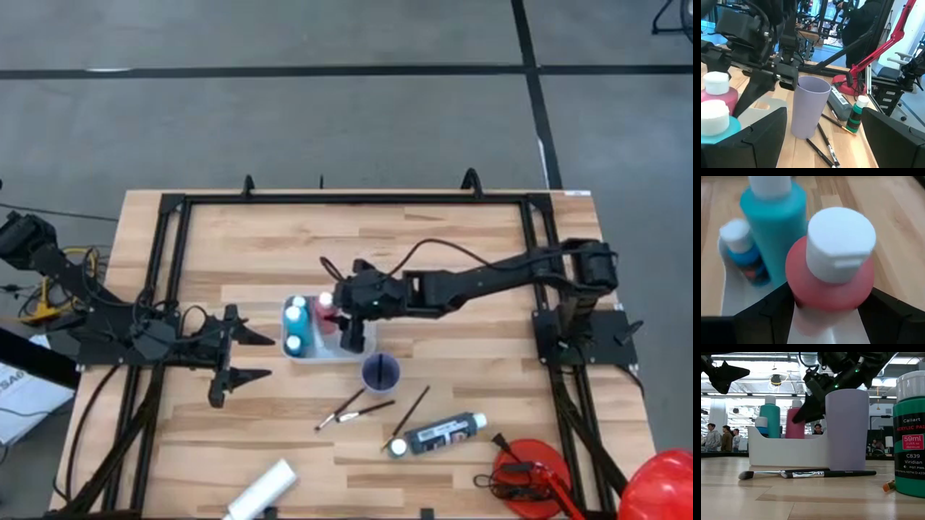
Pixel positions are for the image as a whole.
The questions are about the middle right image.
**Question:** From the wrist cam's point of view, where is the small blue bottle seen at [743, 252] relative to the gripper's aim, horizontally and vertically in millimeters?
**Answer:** 78 mm to the left and 10 mm up

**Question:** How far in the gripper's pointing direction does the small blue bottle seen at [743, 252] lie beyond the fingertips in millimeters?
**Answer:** 49 mm

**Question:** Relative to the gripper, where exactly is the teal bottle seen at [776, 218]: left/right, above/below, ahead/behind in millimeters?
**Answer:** 33 mm to the left, 47 mm up and 5 mm forward

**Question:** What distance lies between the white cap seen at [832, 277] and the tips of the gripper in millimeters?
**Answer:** 48 mm

